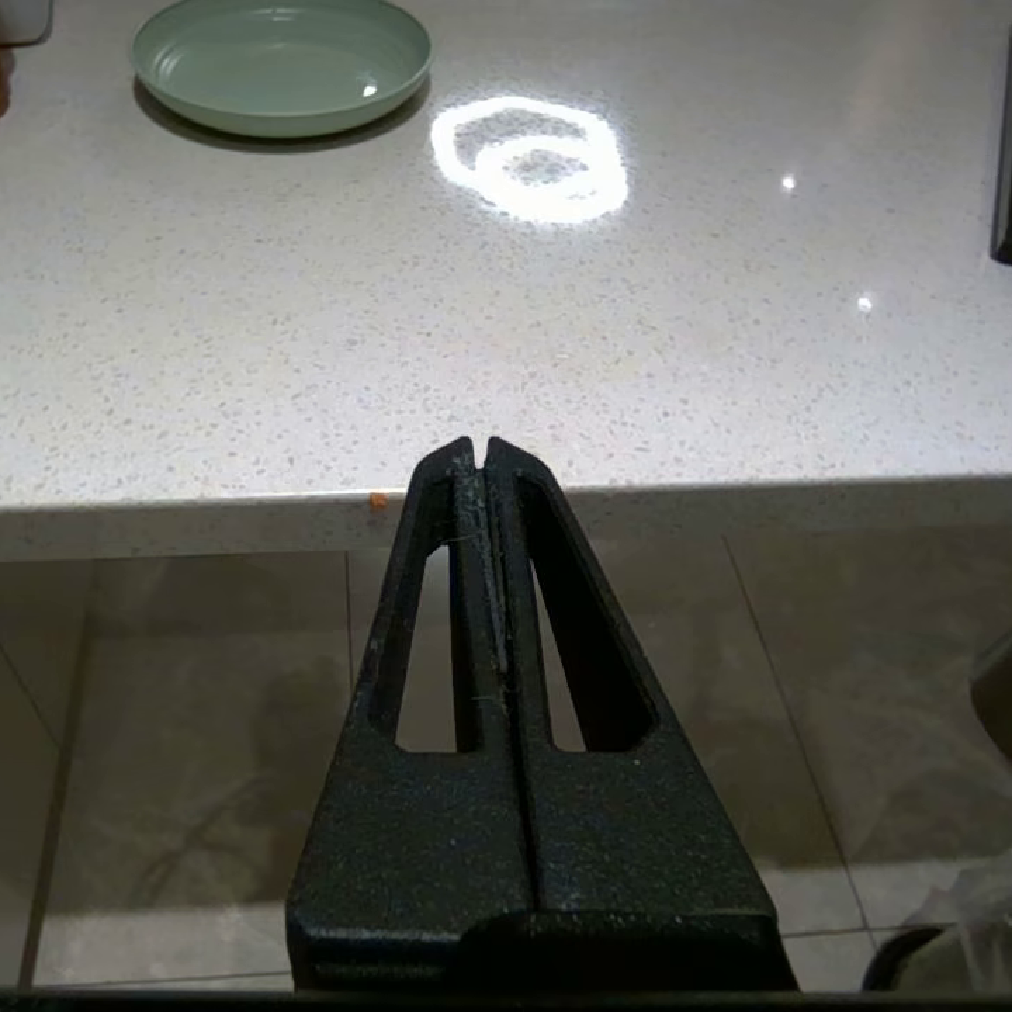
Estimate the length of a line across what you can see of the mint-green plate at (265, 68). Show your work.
Actual size: about 19.1 cm
Edges: (134, 68), (427, 68)
Size in the image = 427 - 134 = 293 px
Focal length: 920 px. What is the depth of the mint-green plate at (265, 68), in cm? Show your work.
Distance = focal length * actual size / size in the image = 920 * 19.1 / 293 = 60.0 cm
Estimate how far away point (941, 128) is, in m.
0.62
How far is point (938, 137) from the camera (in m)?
0.61
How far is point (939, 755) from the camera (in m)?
1.26
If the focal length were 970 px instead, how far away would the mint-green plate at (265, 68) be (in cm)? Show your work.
Distance = focal length * actual size / size in the image = 970 * 19.1 / 293 = 63.2 cm
